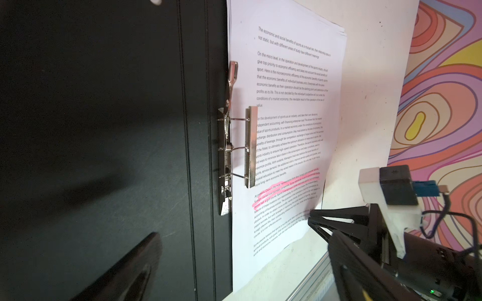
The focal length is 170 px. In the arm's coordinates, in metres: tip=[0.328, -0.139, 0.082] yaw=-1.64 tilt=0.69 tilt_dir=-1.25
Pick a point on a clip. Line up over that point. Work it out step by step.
Clip: pixel (250, 145)
Spot straight below the gripper: (192, 195)
Offset right in the picture ~ 0.044 m
Offset up in the picture ~ 0.040 m
Picture right, in the arm's axes = (cos(yaw), sin(yaw)) = (cos(-1.64), sin(-1.64)) = (-0.069, -0.998)
Picture up, in the arm's axes = (-sin(yaw), cos(yaw)) = (0.998, -0.069)
Move = offset right * picture right + offset up * picture up = 0.044 * (-0.069, -0.998) + 0.040 * (0.998, -0.069) = (0.037, -0.047) m
Goal = tip + move = (0.328, -0.139) + (0.037, -0.047) = (0.365, -0.186) m
Length of the move = sqrt(0.037**2 + (-0.047)**2) = 0.060 m
Lined up before moving (within 0.02 m)? 0.060 >= 0.02, so no
